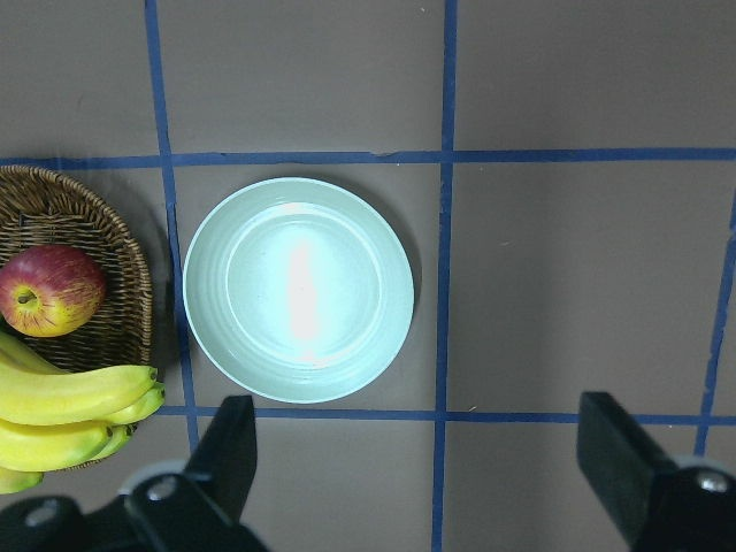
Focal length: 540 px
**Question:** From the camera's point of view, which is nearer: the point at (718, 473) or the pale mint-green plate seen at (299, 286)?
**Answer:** The point at (718, 473)

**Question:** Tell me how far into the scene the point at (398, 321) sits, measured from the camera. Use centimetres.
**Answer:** 46.1 centimetres

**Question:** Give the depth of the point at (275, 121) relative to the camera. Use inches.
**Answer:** 17.5 inches

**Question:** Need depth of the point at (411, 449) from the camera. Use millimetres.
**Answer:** 512 millimetres

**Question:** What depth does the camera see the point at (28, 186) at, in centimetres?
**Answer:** 44.8 centimetres

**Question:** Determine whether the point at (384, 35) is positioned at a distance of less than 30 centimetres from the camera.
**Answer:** No

